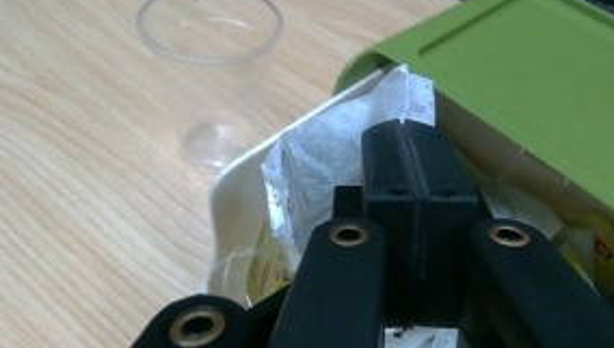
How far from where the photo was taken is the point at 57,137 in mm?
302

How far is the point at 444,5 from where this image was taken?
44.5 cm

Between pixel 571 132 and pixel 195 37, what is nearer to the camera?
pixel 571 132

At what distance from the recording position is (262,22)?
0.864ft

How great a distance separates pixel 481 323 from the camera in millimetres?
72

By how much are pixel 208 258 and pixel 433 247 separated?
0.633ft

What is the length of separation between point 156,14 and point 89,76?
121 mm

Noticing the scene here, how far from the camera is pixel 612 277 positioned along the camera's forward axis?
197 millimetres

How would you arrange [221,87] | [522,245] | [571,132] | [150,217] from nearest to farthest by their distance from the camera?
[522,245], [571,132], [221,87], [150,217]

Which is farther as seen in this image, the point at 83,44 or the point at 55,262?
the point at 83,44

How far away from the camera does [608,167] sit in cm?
14.7

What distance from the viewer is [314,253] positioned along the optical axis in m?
0.07

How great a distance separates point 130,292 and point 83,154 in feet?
0.33

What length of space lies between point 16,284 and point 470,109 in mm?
224

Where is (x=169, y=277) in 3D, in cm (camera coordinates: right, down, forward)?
(-6.8, 5.2, 24.8)

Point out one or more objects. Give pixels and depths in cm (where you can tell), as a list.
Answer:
- box [230, 191]
- cup [210, 44]: 27.9 cm

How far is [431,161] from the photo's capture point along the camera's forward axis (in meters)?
0.09

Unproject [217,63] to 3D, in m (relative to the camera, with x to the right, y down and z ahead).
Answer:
(-0.041, -0.052, 0.222)
